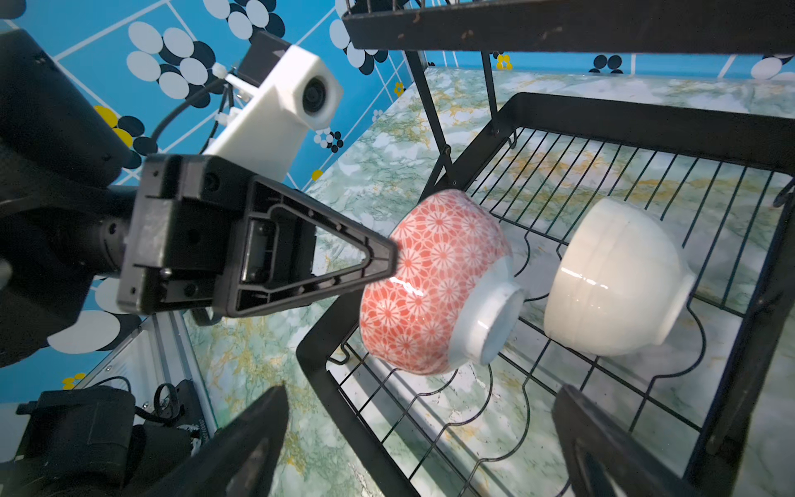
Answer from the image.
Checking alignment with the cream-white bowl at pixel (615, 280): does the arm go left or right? Right
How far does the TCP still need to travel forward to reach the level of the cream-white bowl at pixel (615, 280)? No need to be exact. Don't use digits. Eight centimetres
